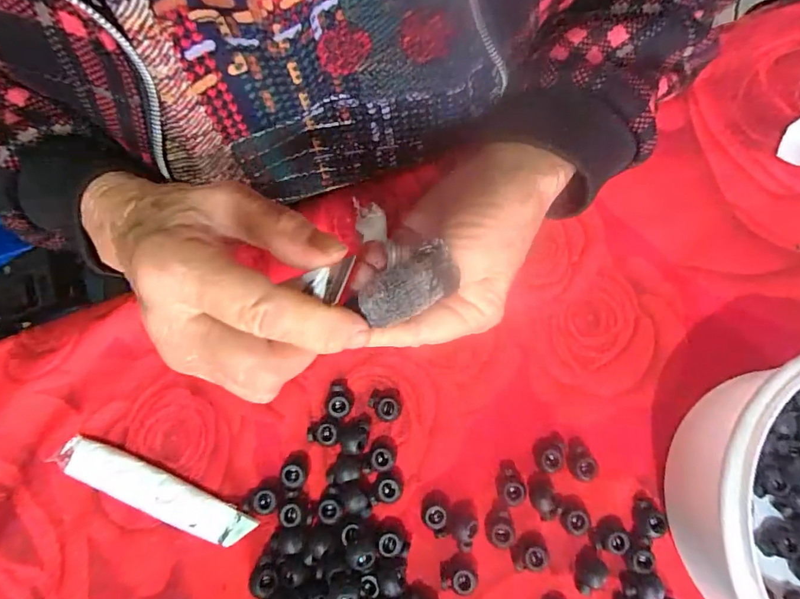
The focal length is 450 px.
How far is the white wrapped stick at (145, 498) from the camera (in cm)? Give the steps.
Opposite edges: (63, 448), (246, 536)
Real size ≈ 11.0 cm
Apparent size = √((246 − 63)² + (536 − 448)²) = 203 px
Depth = focal length × real size / apparent size = 450 × 11.0 / 203 = 24.4 cm
